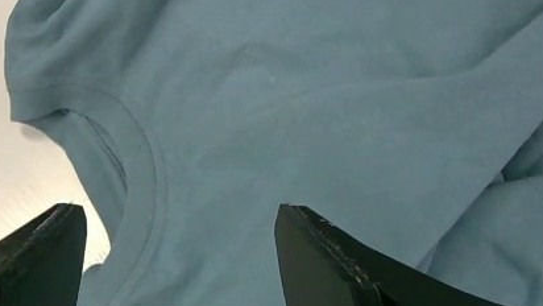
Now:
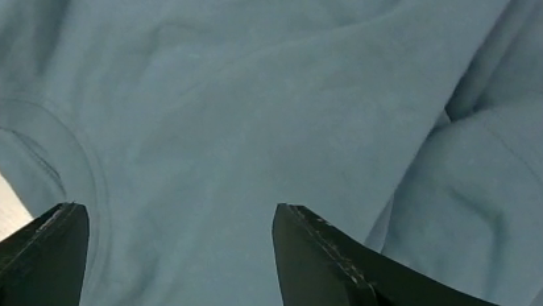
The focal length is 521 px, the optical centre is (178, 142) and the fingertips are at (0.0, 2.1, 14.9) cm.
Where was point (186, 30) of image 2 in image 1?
[268, 54]
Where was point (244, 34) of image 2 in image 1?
[323, 68]
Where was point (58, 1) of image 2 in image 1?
[154, 7]
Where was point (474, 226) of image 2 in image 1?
[511, 281]
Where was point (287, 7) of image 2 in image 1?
[369, 50]
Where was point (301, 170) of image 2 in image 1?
[359, 200]
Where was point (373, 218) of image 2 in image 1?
[421, 255]
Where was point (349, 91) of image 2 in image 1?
[418, 136]
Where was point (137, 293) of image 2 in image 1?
[179, 286]
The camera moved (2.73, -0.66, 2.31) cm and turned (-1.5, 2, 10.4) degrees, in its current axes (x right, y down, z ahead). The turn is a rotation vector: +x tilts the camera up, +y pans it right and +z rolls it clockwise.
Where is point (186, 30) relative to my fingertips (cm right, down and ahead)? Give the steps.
Match in image 1: (268, 54)
Lens distortion: small
Corrected for the turn = (268, 54) rotated by (1.5, -2, -10.4) degrees = (231, 27)
Disparity in x = 231 - 186 = 45 px
Pixels from centre = 231 - 178 = 53 px
Depth = (focal length * move right - pixels from centre * move ahead) / disparity = (521 * 2.73 - 53 * 2.31) / 45 = (1422.33 - 122.43) / 45 = 1299.9 / 45 = 28.9 cm
Right of the camera = (x - centre x) * depth / focal length = (186 - 178) * 28.9 / 521 = 0.4 cm
Down from the camera = (y - centre y) * depth / focal length = (30 - 142) * 28.9 / 521 = -6.2 cm
From the fingertips = (right, down, depth) - fingertips = (0.4, -6.2, 28.9) - (0.0, 2.1, 14.9) = (0.4, -8.3, 14.0) cm
Would closing now pinch that exact spot? no
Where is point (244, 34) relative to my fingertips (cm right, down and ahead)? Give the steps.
Match in image 1: (323, 68)
Lens distortion: small
Corrected for the turn = (323, 68) rotated by (1.5, -2, -10.4) degrees = (287, 32)
Disparity in x = 287 - 244 = 43 px
Pixels from centre = 287 - 178 = 109 px
Depth = (focal length * move right - pixels from centre * move ahead) / disparity = (521 * 2.73 - 109 * 2.31) / 43 = (1422.33 - 251.79) / 43 = 1170.54 / 43 = 27.2 cm
Right of the camera = (x - centre x) * depth / focal length = (244 - 178) * 27.2 / 521 = 3.4 cm
Down from the camera = (y - centre y) * depth / focal length = (34 - 142) * 27.2 / 521 = -5.6 cm
From the fingertips = (right, down, depth) - fingertips = (3.4, -5.6, 27.2) - (0.0, 2.1, 14.9) = (3.4, -7.7, 12.3) cm
Would closing now pinch that exact spot? no
